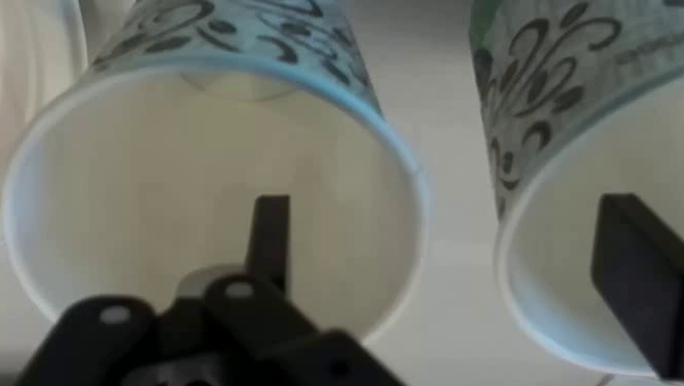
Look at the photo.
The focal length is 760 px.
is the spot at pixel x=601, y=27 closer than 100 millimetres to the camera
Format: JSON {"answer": false}
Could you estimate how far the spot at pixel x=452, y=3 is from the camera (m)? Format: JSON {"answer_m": 0.236}
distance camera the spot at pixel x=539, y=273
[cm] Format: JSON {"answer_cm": 17.6}
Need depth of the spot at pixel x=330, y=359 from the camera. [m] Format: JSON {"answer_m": 0.097}
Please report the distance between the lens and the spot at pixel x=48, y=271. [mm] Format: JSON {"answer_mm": 156}
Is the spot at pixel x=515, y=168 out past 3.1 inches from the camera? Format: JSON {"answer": true}
